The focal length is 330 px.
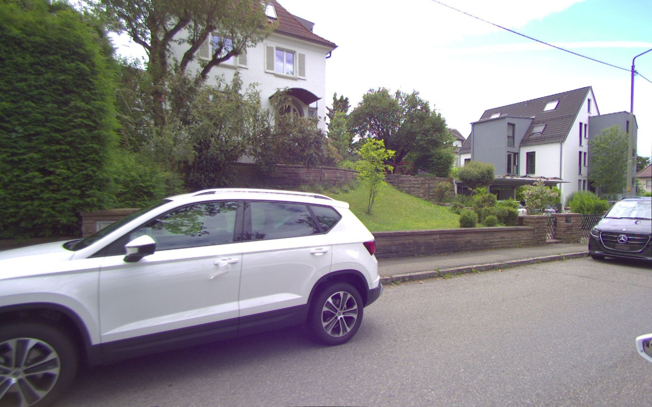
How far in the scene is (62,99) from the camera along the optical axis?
5.18 m

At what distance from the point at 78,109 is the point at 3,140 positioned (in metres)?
1.02

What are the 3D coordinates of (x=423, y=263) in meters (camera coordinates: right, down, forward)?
(2.13, 1.25, 7.49)

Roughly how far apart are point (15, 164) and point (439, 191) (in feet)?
49.8

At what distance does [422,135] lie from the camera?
1710 centimetres

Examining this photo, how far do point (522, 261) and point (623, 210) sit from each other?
5.04 meters

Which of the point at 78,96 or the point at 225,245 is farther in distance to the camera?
the point at 78,96

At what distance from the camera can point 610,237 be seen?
9.36 m

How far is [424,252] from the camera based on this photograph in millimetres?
8806

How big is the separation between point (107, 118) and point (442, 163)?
15.5m

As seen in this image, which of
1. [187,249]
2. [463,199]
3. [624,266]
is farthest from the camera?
[463,199]

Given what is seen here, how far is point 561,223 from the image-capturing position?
42.0ft

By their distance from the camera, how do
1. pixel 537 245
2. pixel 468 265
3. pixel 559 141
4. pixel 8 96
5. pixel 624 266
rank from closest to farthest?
1. pixel 8 96
2. pixel 468 265
3. pixel 624 266
4. pixel 537 245
5. pixel 559 141

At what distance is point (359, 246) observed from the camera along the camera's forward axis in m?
3.83

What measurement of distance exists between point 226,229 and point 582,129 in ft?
146

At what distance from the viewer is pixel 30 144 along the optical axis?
16.1 feet

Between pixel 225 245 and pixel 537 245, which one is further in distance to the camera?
pixel 537 245

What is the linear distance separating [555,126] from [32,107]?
40260mm

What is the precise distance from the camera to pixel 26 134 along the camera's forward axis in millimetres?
5303

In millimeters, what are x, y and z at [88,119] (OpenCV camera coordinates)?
(-3825, -1319, 5331)

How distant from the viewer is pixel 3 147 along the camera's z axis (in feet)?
15.6

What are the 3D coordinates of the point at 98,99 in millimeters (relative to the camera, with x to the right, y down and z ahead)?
(-3749, -1677, 5460)

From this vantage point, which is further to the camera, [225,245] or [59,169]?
[59,169]
